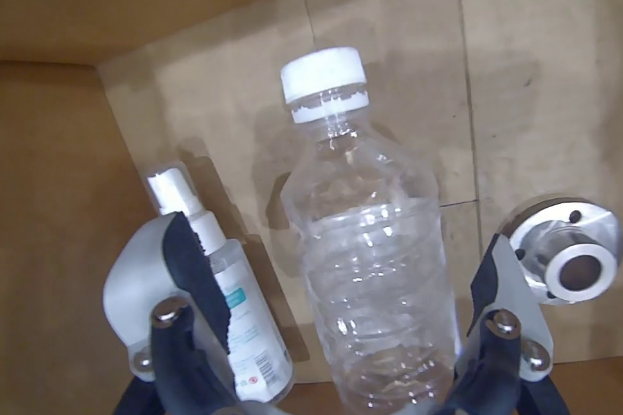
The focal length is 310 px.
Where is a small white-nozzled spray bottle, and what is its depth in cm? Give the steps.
Position in the image: (244, 321)
Edges: (175, 168), (274, 399)
Size in pixels = √((274 − 175)² + (399 − 168)²) = 251 px
Actual size ≈ 17.6 cm
Distance = focal length × actual size / size in pixels = 310 × 17.6 / 251 = 21.7 cm
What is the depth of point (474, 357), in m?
0.077
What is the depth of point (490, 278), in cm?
10.4
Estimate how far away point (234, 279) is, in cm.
19.6
